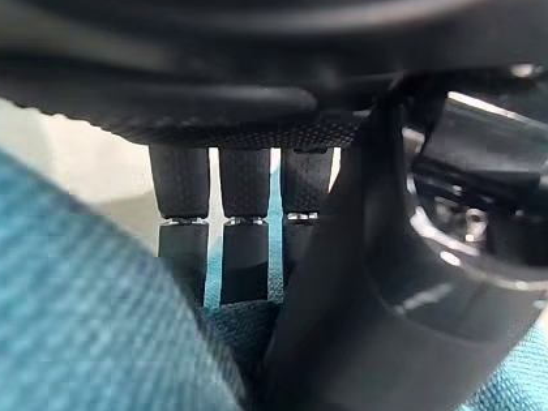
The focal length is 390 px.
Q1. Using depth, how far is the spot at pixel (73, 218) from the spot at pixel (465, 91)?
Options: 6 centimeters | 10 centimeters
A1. 6 centimeters

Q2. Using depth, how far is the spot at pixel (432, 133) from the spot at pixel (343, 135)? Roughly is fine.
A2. 3 centimeters

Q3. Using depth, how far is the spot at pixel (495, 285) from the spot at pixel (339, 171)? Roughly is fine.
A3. 3 centimeters

